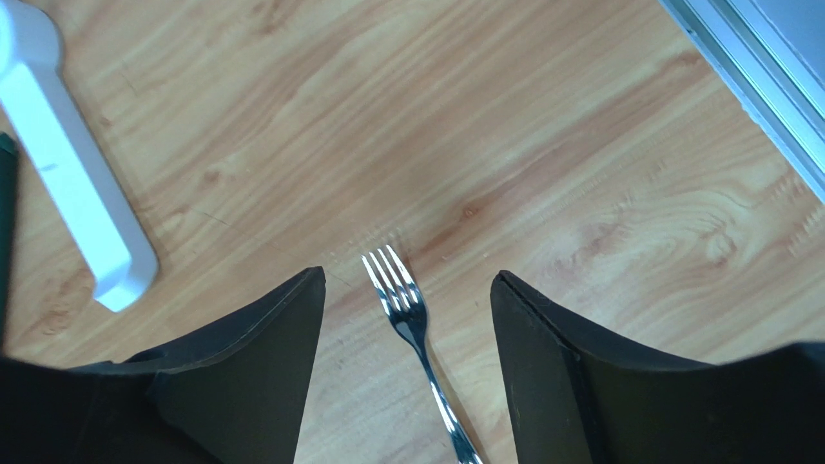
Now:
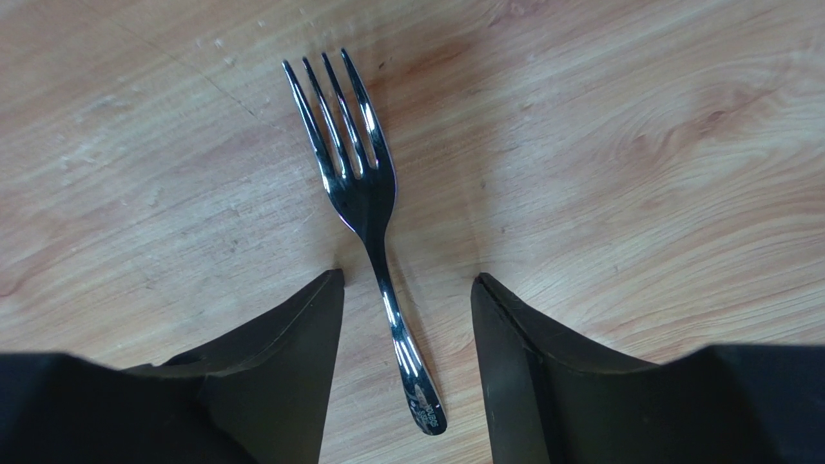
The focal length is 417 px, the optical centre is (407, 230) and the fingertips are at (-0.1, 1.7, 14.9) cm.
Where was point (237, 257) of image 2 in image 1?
[342, 371]
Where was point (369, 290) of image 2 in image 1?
[423, 384]
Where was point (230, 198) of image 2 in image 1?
[338, 333]
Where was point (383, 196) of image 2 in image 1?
[421, 318]
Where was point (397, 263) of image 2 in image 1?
[437, 362]
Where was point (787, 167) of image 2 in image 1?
[657, 262]
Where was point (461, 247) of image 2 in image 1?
[474, 345]
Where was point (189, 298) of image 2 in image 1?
[314, 405]
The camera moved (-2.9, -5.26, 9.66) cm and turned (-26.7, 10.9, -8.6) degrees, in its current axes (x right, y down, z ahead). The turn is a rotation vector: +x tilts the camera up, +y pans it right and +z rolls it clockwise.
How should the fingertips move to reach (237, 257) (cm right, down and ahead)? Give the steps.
In image 1: (342, 371)
Lens distortion: small
With the camera's turn undone = (342, 371) rotated by (26.7, -10.9, 8.6) degrees = (254, 156)
Disparity in y = 156 - 257 = -101 px
Pixels from centre = 156 - 230 = -74 px
Depth = (focal length * move down - pixels from centre * move ahead) / disparity = (417 * (-5.26) - (-74) * 9.66) / (-101) = (-2193.42 - (-714.84)) / (-101) = -1478.58 / (-101) = 14.6 cm
Right of the camera = (x - centre x) * depth / focal length = (237 - 407) * 14.6 / 417 = -6.0 cm
Down from the camera = (y - centre y) * depth / focal length = (257 - 230) * 14.6 / 417 = 0.9 cm
From the fingertips = (right, down, depth) - fingertips = (-6.0, 0.9, 14.6) - (-0.1, 1.7, 14.9) = (-5.9, -0.8, -0.3) cm
If I closed now, would that point be between the fingertips? no
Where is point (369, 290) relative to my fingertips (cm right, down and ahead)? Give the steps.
In image 1: (423, 384)
Lens distortion: small
With the camera's turn undone = (423, 384) rotated by (26.7, -10.9, 8.6) degrees = (335, 178)
Disparity in y = 178 - 290 = -112 px
Pixels from centre = 178 - 230 = -52 px
Depth = (focal length * move down - pixels from centre * move ahead) / disparity = (417 * (-5.26) - (-52) * 9.66) / (-112) = (-2193.42 - (-502.32)) / (-112) = -1691.1 / (-112) = 15.1 cm
Right of the camera = (x - centre x) * depth / focal length = (369 - 407) * 15.1 / 417 = -1.4 cm
Down from the camera = (y - centre y) * depth / focal length = (290 - 230) * 15.1 / 417 = 2.2 cm
From the fingertips = (right, down, depth) - fingertips = (-1.4, 2.2, 15.1) - (-0.1, 1.7, 14.9) = (-1.3, 0.5, 0.2) cm
If I closed now, would that point be between the fingertips? yes
